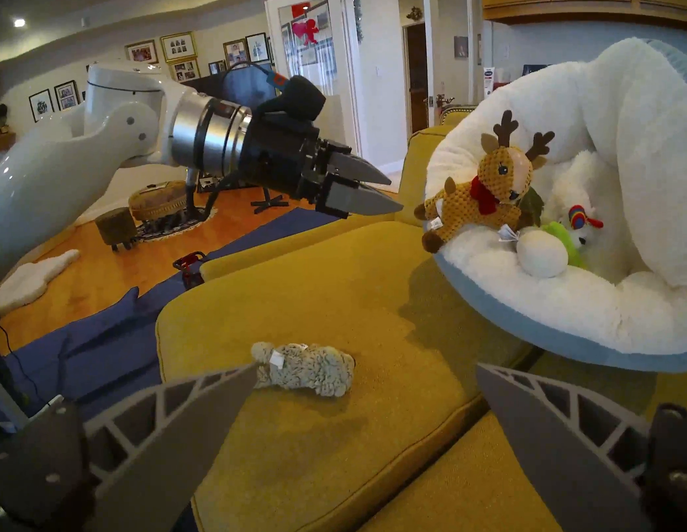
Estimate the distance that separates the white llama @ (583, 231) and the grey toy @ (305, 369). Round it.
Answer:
42 centimeters.
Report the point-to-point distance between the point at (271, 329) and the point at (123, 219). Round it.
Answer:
312 centimeters.
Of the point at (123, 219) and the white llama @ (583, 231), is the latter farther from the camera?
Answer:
No.
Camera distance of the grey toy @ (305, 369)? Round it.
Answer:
37 centimeters.
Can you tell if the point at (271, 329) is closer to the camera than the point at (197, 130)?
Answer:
No.
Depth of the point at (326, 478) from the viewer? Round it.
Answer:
31 centimeters.
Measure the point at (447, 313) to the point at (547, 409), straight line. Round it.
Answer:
44 centimeters.
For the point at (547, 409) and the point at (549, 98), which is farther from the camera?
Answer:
The point at (549, 98).
